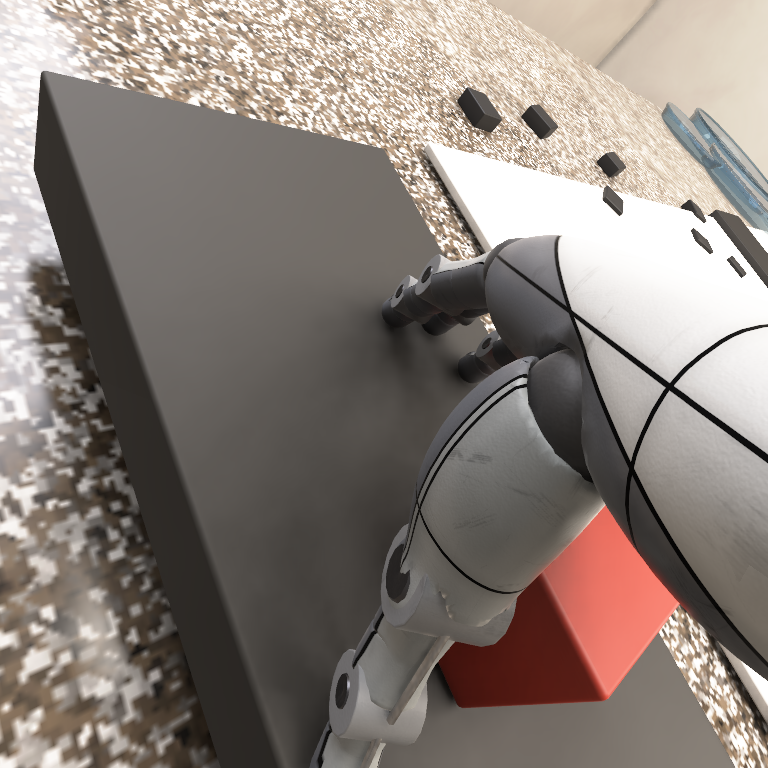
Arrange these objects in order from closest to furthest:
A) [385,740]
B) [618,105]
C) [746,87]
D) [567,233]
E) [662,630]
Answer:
[385,740] < [662,630] < [567,233] < [618,105] < [746,87]

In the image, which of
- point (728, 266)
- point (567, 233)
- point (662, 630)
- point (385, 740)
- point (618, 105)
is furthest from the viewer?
point (618, 105)

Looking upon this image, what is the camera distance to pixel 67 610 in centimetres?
18.0

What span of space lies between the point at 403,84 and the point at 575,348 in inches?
23.85

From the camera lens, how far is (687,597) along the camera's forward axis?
0.06 m

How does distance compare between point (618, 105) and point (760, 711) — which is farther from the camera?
point (618, 105)

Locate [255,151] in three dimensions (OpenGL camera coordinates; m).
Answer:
(-0.061, 0.110, -0.239)

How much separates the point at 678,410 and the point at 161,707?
202 mm

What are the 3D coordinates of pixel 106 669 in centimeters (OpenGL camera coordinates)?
(-9.9, -10.1, -17.8)

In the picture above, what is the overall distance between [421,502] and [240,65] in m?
0.44

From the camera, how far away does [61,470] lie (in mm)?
201

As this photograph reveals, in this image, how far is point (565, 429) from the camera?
8.1cm

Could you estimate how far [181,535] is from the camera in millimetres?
152

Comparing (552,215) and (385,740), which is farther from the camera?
(552,215)

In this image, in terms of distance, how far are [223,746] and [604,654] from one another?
115 millimetres

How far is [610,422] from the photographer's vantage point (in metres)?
0.07

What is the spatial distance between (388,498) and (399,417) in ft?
0.12

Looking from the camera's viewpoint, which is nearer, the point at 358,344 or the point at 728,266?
the point at 358,344

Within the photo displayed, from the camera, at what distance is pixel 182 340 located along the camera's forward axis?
6.59 inches

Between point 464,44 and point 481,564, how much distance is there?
91.7 centimetres

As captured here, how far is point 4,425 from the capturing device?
0.20m

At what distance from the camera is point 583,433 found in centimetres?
7.7

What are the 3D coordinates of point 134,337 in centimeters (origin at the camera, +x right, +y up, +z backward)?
(-7.9, 1.5, -15.9)
